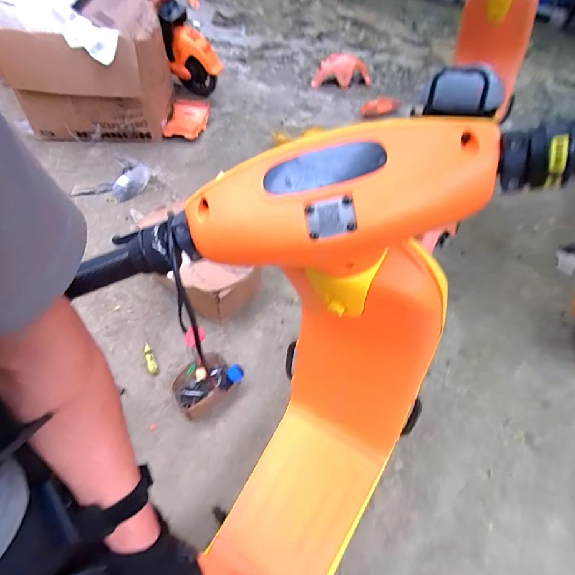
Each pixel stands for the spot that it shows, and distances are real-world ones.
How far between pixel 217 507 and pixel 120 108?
1999 mm

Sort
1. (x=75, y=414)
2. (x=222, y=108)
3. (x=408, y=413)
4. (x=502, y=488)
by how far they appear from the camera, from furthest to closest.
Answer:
(x=222, y=108) > (x=502, y=488) > (x=408, y=413) > (x=75, y=414)

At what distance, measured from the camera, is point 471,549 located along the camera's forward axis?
999 millimetres

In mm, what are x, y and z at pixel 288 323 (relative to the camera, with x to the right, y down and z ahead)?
(4, 144, 1399)

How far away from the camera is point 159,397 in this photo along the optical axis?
1.217 metres

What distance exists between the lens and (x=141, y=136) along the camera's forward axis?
209.0 cm

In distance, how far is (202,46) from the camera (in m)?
2.190

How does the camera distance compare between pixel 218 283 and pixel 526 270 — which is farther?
pixel 526 270

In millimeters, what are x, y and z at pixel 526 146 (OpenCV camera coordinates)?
(198, -116, 294)

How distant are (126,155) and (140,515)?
2104 mm

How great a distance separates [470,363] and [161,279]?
1.264 m

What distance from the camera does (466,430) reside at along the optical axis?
3.963ft

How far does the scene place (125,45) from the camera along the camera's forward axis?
70.06 inches

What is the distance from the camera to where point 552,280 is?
5.284 ft

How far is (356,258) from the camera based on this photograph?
0.404m

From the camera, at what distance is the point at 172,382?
126.2 centimetres

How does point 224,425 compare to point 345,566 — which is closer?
point 345,566

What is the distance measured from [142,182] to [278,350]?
49.09 inches

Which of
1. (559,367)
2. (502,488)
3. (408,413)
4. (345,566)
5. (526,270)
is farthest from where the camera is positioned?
(526,270)

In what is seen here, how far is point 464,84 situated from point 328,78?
1657 mm

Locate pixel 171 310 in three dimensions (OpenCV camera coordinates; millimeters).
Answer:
(-467, 92, 1431)

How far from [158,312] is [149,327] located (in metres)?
0.070

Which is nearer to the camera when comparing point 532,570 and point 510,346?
point 532,570
